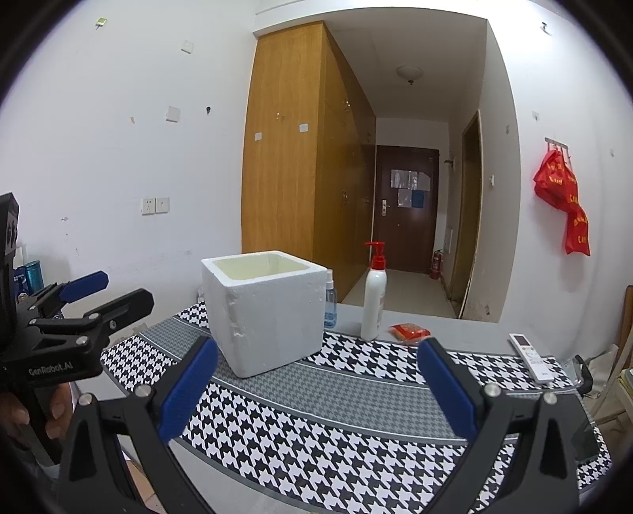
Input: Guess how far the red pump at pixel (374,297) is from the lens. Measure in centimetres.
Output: ~45.2 centimetres
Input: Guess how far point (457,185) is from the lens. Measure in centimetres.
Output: ~259.3 centimetres
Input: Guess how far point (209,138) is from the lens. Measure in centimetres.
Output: ~127.3 centimetres
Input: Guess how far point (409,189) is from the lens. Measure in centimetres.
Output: ~353.0 centimetres
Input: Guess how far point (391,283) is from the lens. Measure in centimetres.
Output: ~323.8 centimetres
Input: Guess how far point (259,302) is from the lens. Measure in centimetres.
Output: ~33.4 centimetres
